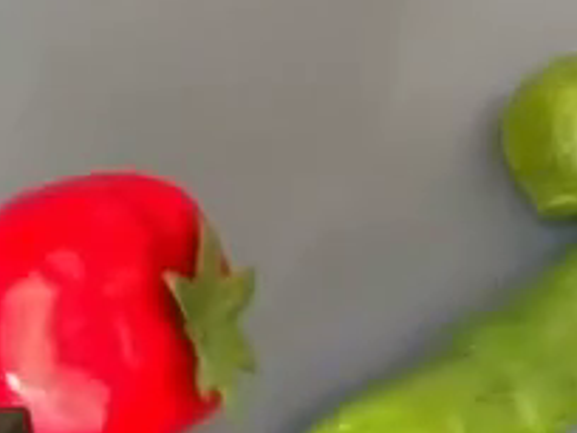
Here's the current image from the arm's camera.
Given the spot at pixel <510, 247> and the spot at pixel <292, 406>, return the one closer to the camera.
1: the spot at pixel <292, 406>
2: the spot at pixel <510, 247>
1
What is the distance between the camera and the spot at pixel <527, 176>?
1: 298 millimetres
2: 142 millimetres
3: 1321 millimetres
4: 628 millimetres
1
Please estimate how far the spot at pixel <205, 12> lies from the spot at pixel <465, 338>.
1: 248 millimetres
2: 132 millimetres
2
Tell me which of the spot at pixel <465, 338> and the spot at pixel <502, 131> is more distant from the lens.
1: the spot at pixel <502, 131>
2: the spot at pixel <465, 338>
1
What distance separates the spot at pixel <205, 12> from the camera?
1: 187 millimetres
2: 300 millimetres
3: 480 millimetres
2
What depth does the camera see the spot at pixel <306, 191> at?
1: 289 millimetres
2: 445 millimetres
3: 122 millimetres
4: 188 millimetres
1
